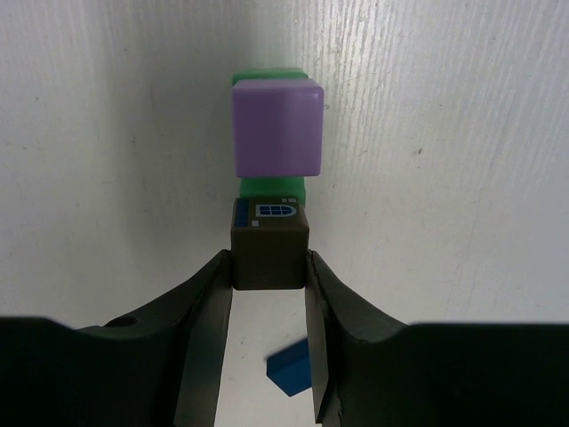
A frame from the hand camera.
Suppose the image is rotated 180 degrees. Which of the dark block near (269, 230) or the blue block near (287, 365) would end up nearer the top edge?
The blue block

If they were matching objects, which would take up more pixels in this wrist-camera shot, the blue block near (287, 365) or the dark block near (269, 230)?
The dark block

